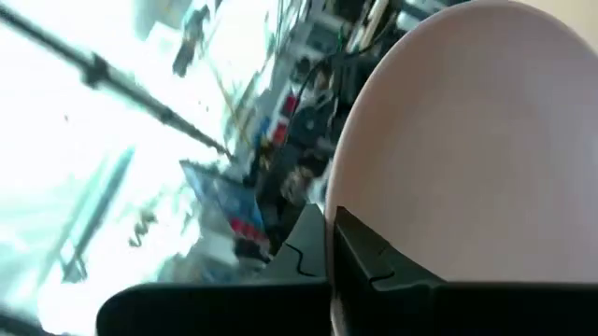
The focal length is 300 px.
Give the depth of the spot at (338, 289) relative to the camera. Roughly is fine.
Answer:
approximately 9 cm
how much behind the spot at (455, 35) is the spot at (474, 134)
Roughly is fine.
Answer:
approximately 2 cm
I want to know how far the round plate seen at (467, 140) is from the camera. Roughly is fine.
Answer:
approximately 14 cm
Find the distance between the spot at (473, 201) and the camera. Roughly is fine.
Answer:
approximately 14 cm
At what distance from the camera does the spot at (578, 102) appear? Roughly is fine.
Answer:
approximately 14 cm
